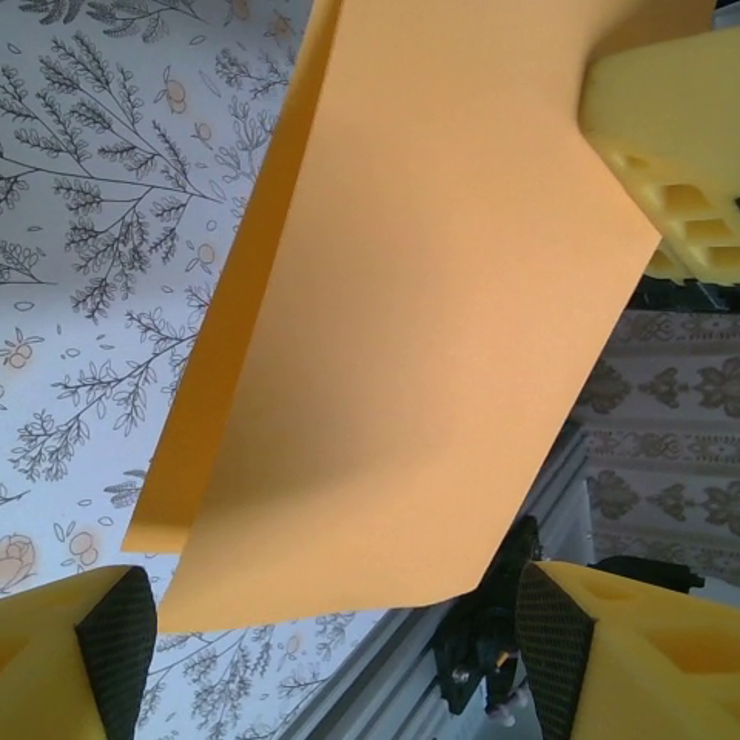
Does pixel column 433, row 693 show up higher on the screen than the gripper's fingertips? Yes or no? No.
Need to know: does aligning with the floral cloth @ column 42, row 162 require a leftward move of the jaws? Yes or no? Yes.
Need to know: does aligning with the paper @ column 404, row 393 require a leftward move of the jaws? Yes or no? No.
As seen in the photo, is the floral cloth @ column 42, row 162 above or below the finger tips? Above.
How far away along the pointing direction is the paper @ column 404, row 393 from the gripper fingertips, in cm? Roughly 3.7 centimeters.
